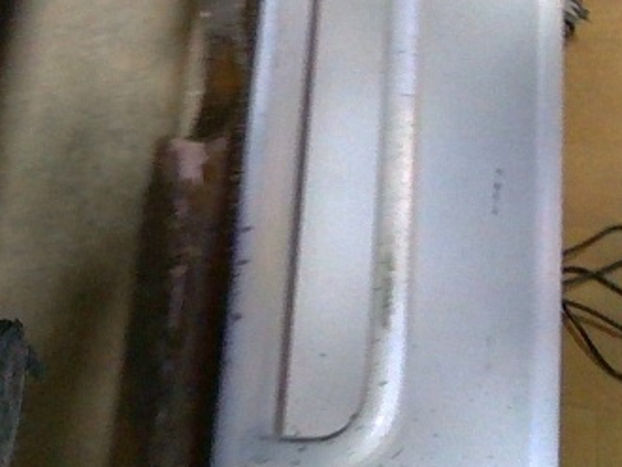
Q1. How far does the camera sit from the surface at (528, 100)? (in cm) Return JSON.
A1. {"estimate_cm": 33.3}

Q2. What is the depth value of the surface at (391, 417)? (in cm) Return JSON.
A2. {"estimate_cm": 14.4}

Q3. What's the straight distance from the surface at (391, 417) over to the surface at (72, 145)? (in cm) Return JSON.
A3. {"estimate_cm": 13.8}

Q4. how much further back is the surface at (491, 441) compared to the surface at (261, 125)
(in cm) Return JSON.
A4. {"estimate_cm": 14.4}

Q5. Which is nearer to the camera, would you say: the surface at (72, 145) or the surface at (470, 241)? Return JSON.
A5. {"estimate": "surface at (72, 145)"}

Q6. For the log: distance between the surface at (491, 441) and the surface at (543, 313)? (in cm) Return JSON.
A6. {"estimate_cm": 5.5}

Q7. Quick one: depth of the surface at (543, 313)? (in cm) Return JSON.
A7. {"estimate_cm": 30.7}

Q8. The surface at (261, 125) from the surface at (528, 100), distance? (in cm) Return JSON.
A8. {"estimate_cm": 21.0}

